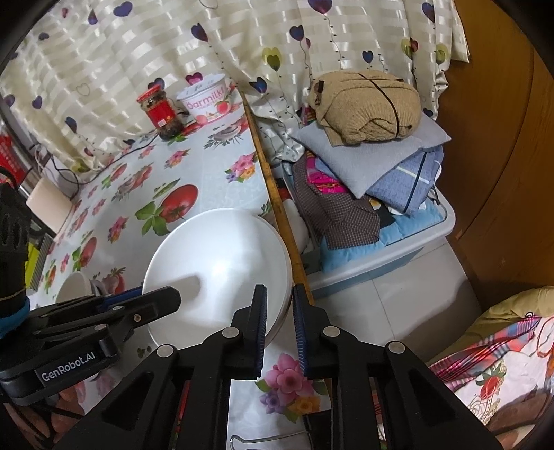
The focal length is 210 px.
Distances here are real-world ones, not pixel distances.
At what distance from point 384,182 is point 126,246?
0.531 metres

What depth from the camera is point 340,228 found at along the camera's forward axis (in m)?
0.505

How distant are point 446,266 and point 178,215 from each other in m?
1.014

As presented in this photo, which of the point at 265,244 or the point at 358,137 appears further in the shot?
the point at 358,137

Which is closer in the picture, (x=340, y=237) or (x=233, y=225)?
(x=233, y=225)

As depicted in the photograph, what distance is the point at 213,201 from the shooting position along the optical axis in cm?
25.1

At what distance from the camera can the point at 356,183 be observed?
440 mm

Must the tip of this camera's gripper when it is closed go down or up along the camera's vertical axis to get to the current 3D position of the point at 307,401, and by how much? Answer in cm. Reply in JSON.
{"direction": "down", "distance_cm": 8.4}

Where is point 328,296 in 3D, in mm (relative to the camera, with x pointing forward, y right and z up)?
(817, 208, -248)

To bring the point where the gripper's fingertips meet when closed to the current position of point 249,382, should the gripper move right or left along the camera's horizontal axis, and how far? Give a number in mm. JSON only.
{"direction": "left", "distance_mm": 22}

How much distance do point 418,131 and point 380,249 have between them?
34.3 cm

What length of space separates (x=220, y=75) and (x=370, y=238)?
0.516m

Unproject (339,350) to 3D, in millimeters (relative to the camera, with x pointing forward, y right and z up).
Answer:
(66, 23, -41)

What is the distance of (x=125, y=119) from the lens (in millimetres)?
432

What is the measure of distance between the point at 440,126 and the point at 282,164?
59.6 cm

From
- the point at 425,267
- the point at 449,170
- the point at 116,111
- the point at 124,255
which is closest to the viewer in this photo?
the point at 124,255

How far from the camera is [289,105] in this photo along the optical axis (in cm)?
52.6

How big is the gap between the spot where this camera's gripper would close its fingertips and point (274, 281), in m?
0.017

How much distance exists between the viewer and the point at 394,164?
0.417 metres

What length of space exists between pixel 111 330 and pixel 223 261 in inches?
4.28

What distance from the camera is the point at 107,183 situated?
429 mm

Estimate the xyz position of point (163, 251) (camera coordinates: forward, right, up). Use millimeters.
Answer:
(153, -90, -13)

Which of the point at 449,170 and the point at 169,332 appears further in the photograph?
the point at 449,170

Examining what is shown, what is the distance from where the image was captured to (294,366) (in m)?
0.136

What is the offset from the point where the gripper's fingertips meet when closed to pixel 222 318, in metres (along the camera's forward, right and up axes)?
(0.033, -0.045, -0.032)

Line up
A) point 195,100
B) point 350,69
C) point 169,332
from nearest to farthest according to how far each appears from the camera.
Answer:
point 169,332 < point 195,100 < point 350,69

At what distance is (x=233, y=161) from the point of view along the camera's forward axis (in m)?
0.286
